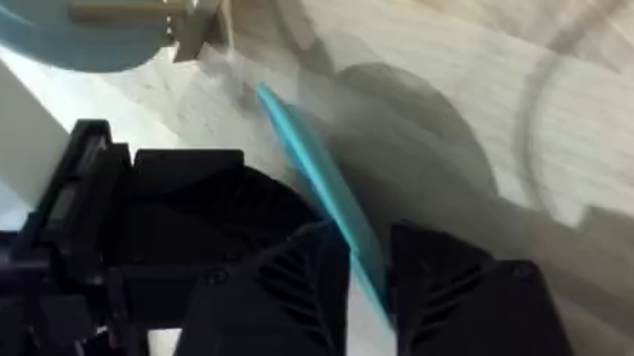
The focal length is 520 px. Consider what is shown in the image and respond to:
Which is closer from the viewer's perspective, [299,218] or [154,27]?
[299,218]

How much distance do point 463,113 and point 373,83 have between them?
0.151 feet

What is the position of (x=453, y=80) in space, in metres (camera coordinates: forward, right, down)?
(0.193, 0.051, -0.036)

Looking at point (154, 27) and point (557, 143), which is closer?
point (557, 143)

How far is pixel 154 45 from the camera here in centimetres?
29.1

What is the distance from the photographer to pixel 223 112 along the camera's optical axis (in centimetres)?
32.2

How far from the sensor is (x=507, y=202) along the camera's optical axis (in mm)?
189

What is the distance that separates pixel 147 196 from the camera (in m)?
0.240

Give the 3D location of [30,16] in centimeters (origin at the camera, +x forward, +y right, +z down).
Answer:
(24.7, -12.6, -7.2)

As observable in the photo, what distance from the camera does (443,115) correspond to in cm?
20.1

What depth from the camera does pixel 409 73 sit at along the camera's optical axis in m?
0.208

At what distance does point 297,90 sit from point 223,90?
0.069 m

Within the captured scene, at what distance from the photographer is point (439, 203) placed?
0.701 ft

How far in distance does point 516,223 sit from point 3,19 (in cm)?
23.1

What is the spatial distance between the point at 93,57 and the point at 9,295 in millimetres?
114

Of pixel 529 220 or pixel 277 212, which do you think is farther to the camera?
pixel 277 212

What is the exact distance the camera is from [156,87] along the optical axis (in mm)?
377
